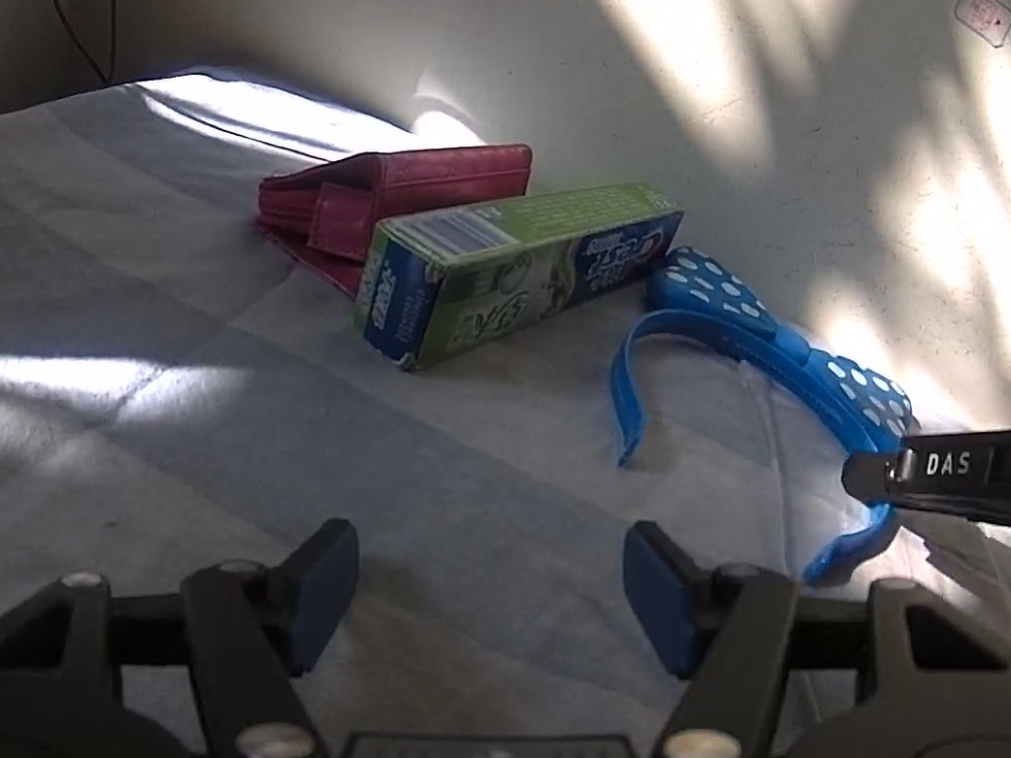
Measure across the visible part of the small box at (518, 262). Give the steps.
Actual size ≈ 4.5 cm
Edge pixels: (508, 200), (529, 324)
Size in pixels = sqrt((529 - 508)^2 + (324 - 200)^2) = 126 px
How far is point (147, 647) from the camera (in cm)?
8.5
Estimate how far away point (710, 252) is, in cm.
39.3
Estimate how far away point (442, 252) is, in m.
0.209
